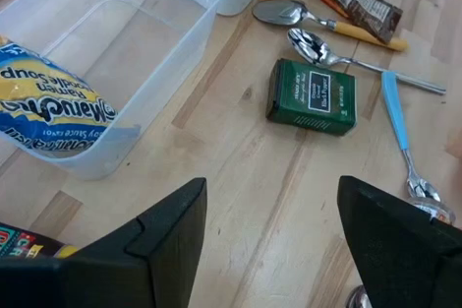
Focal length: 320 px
Suppose the image is cut in two down the middle and only the right piece is saved. Is the packet at (374, 14) in the saved piece?
A. yes
B. no
Answer:
A
Is the packet at (374, 14) lost if only the left half of the frame is kept?
A. no
B. yes
Answer:
B
